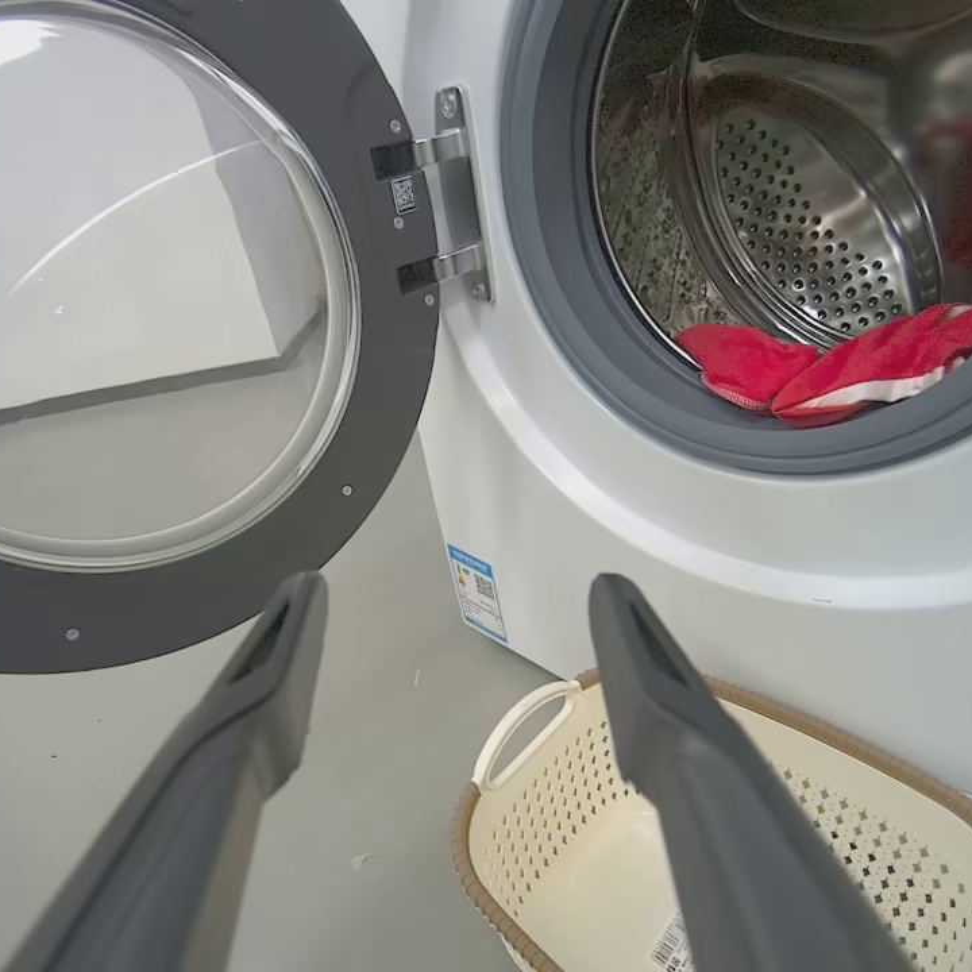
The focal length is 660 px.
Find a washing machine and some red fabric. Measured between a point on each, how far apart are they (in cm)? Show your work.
Washing machine: at (56, 272), depth ≈ 36.5 cm
Red fabric: at (745, 359), depth ≈ 42.5 cm
Gap across the image ≈ 41.7 cm
Depth gap = 42.5 - 36.5 = 6.0 cm
Total distance = √(gap across the image² + depth gap²) = √(41.7² + 6.0²) = 42.1 cm
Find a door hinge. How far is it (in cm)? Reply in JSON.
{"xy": [440, 153], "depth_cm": 44.2}
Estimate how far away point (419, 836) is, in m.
0.546
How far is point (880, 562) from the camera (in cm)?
35.8
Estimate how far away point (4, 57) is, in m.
0.316
